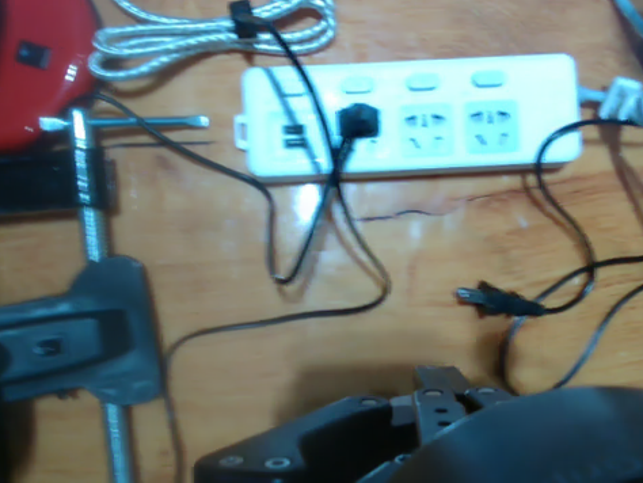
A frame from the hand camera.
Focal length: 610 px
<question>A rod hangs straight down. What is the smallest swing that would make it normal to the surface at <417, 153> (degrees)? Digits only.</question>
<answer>5</answer>
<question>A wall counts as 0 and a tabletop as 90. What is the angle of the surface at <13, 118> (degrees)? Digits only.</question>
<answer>87</answer>
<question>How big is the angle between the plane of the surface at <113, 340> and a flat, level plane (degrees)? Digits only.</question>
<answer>32</answer>
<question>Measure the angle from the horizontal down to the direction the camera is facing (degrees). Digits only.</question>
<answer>88</answer>
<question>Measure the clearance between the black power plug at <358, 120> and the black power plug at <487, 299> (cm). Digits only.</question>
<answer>11</answer>
